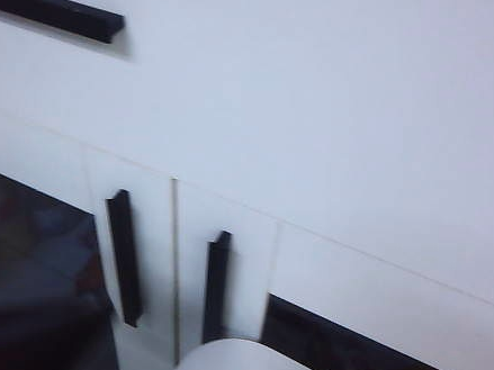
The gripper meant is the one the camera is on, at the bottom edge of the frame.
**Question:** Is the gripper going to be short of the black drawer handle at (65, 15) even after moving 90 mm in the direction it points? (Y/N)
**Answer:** Y.

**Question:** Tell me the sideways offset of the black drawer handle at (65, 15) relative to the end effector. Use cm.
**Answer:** 5.8 cm left.

